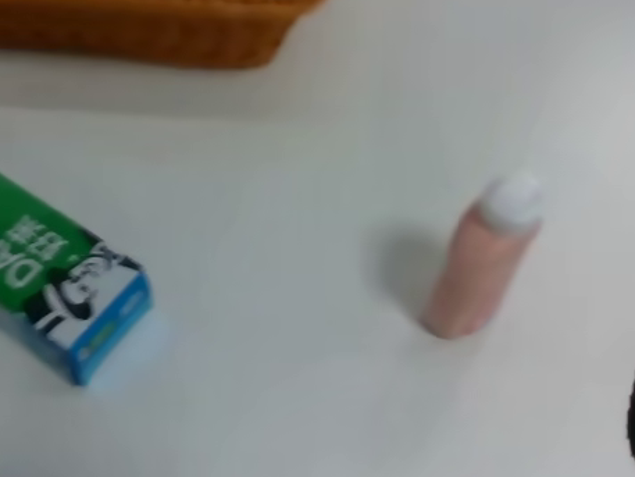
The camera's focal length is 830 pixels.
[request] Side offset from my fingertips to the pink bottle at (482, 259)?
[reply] Right 3.6 inches
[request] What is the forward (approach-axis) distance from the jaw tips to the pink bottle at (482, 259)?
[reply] 9.8 inches
